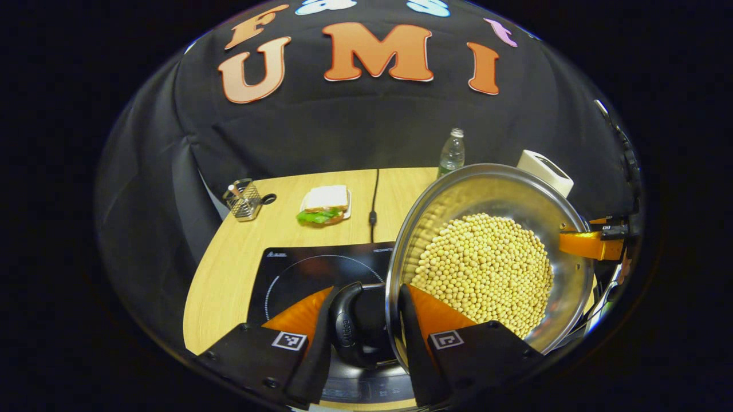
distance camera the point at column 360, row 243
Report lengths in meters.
0.379

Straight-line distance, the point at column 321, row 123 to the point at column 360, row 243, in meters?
0.476

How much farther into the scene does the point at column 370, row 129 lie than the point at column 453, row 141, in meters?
0.203

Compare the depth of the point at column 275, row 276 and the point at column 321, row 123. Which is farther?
point at column 321, row 123

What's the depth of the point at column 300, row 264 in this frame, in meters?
0.292

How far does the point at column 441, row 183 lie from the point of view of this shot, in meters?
0.164

